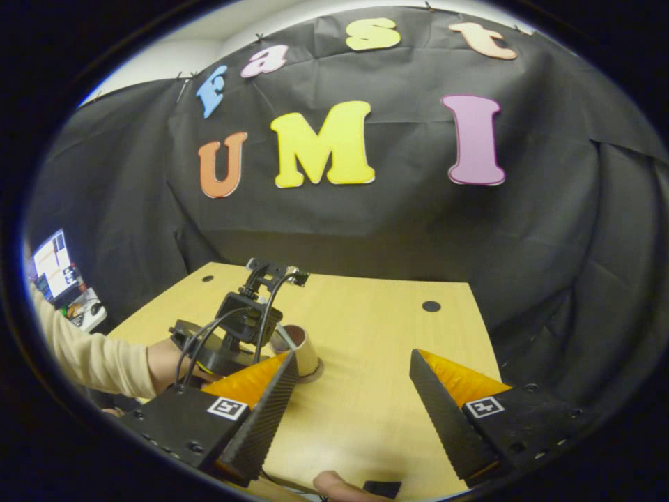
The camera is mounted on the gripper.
How far does the camera sit from the coaster located at x=315, y=374? No need to be exact. Use a full sentence. Answer: The distance from the camera to the coaster located at x=315, y=374 is 37 centimetres.
How far would I have to move to get from the coaster located at x=315, y=374 to pixel x=394, y=418 in a straight line? No need to be exact. Use a full sentence. Answer: A straight line from the coaster located at x=315, y=374 to pixel x=394, y=418 would be 18 centimetres long.
Depth reading at pixel x=476, y=290? No need to be exact. Use a full sentence. Answer: From where the picture was taken, pixel x=476, y=290 is about 61 centimetres away.
Give me the depth of pixel x=394, y=418. No need to be exact. Use a full sentence. Answer: From the viewpoint of this photo, pixel x=394, y=418 is 26 centimetres away.
